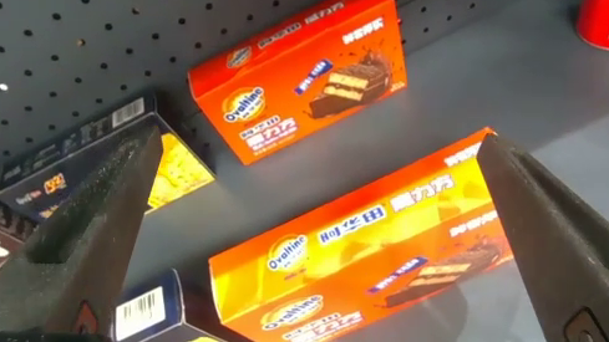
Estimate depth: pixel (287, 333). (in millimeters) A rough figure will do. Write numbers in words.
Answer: Two hundred forty-five millimetres
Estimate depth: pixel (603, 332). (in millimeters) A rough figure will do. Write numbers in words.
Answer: Seventy-six millimetres
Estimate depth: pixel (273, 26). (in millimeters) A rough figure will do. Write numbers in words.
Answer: Three hundred thirty-nine millimetres
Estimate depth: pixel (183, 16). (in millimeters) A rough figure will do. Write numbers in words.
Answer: Three hundred nineteen millimetres
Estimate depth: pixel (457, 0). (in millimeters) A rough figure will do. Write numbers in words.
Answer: Three hundred eighty-eight millimetres
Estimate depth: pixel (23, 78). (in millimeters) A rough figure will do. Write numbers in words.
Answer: Three hundred eight millimetres
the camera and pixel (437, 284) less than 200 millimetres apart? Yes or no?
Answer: No
